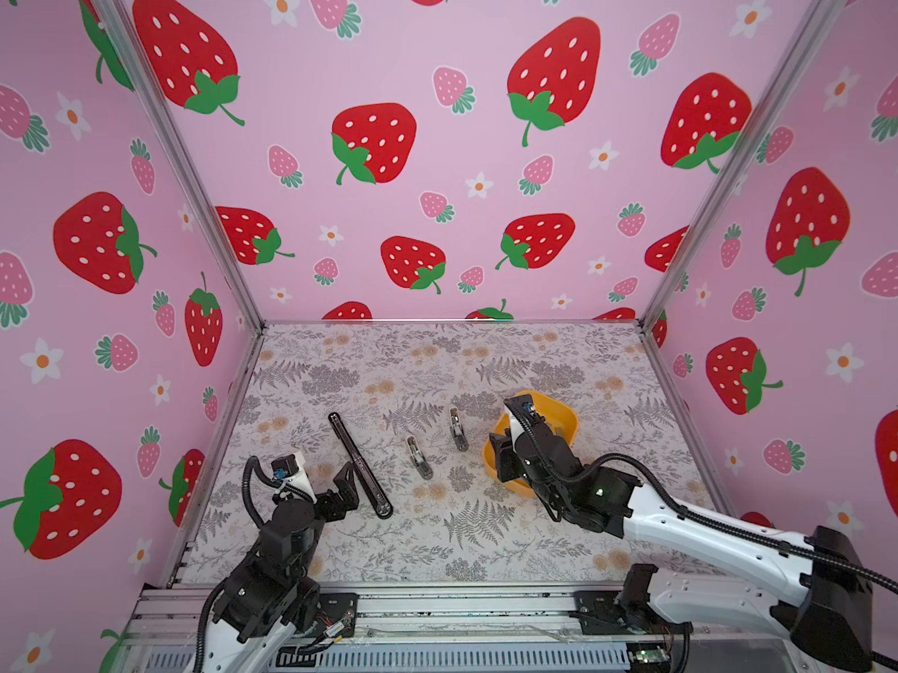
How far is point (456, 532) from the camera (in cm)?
85.4
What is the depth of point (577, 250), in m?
1.092
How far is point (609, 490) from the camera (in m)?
0.549
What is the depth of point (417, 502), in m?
0.897
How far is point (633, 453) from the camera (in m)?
0.969
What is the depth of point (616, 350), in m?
1.178
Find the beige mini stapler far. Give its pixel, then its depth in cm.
(457, 429), 98.7 cm
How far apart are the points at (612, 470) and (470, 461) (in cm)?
42.6
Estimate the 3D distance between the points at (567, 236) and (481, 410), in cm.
50.1
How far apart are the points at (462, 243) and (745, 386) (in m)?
0.727
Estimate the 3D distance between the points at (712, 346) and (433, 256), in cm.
72.4
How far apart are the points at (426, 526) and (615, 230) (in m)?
0.854
